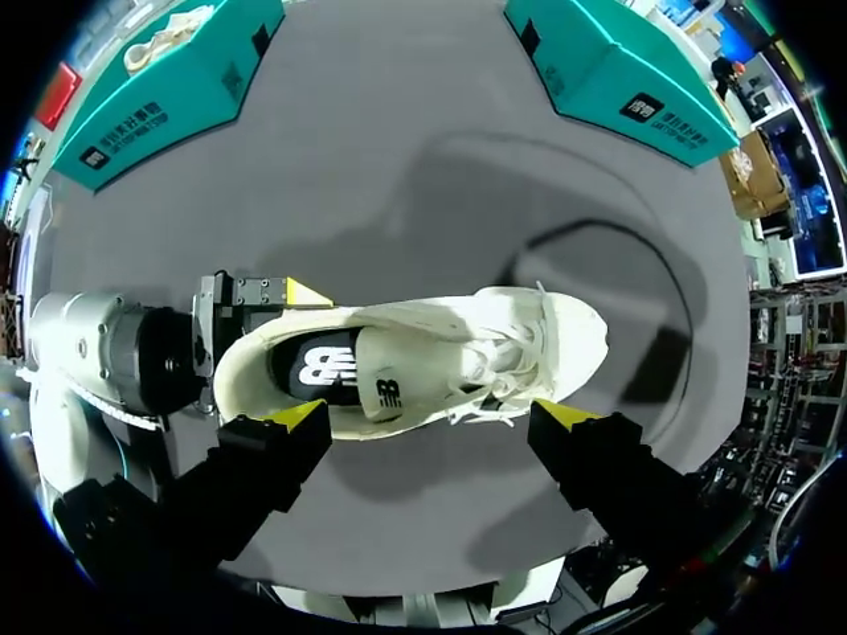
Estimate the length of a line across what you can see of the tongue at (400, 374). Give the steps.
True span ≈ 7.2 cm
Opposite edges: (357, 374), (479, 374)
Apparent span = 479 - 357 = 122 px
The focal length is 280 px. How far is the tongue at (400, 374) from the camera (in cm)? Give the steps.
Depth = focal length × true span / apparent span = 280 × 7.2 / 122 = 16.5 cm
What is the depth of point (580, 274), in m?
0.260
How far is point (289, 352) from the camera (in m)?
0.181
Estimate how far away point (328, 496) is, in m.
0.216
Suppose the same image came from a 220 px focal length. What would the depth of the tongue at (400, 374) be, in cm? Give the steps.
Depth = focal length × true span / apparent span = 220 × 7.2 / 122 = 13.0 cm
